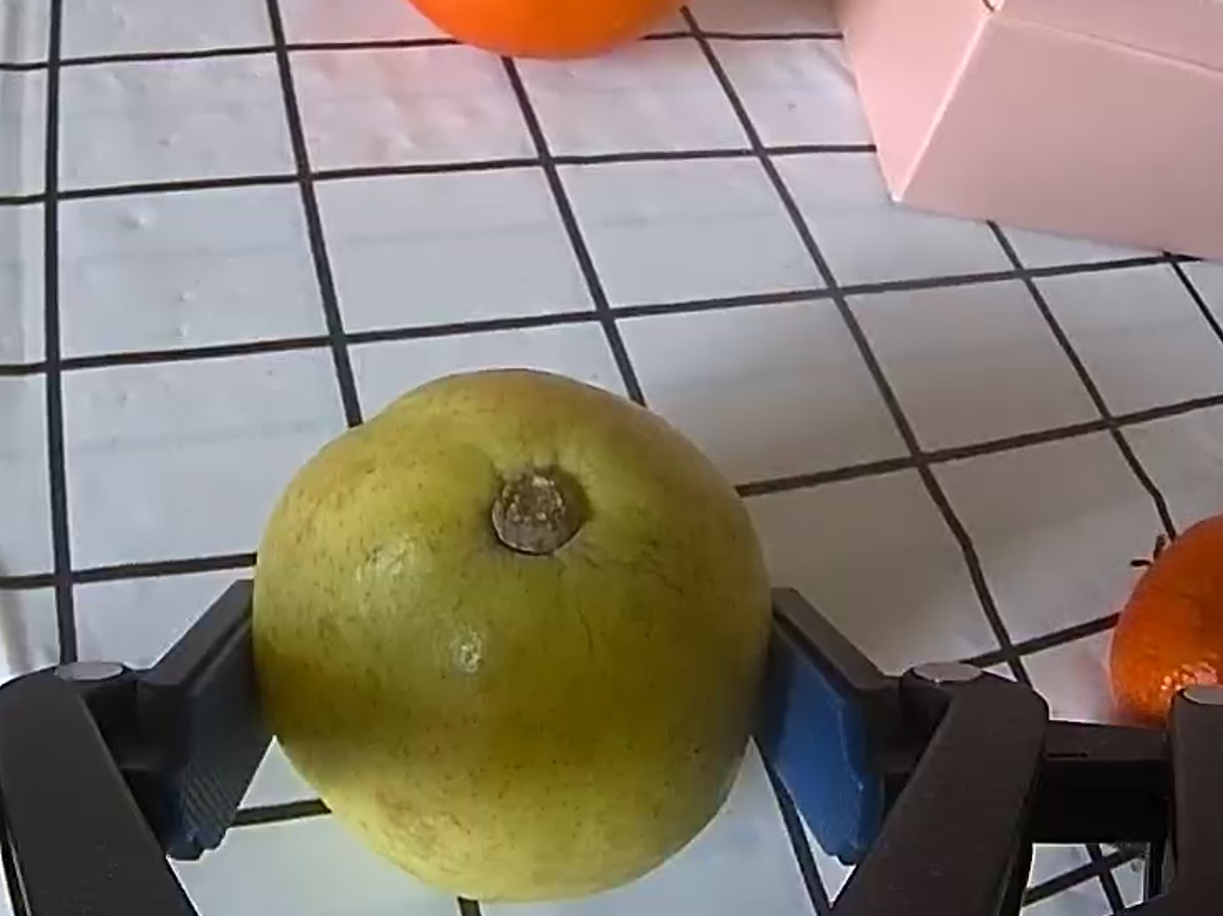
Before I do anything, I need to know how wide the yellow-green round fruit @ x=508, y=588 is. Report lengths in millimeters.
Answer: approximately 50 mm
If you stretched a string from the yellow-green round fruit @ x=508, y=588 straight to the pink box @ x=1044, y=57, how long would it be? Report lengths in millimeters.
Answer: approximately 166 mm
